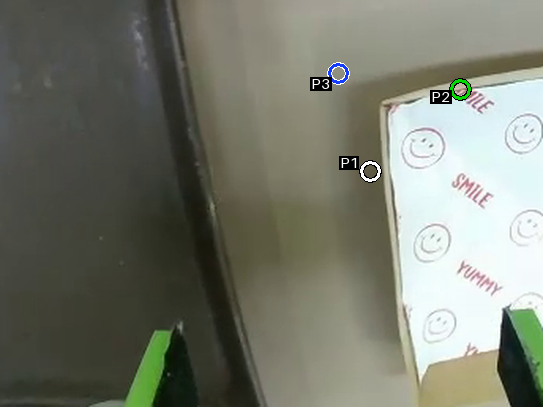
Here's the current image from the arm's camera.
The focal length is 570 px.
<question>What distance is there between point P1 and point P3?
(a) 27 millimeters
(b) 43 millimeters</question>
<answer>b</answer>
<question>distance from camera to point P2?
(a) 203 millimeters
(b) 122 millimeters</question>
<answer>a</answer>
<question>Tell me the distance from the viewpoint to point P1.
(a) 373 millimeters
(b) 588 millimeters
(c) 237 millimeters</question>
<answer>c</answer>
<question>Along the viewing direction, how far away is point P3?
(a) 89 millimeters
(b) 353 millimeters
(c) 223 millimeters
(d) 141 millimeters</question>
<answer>c</answer>
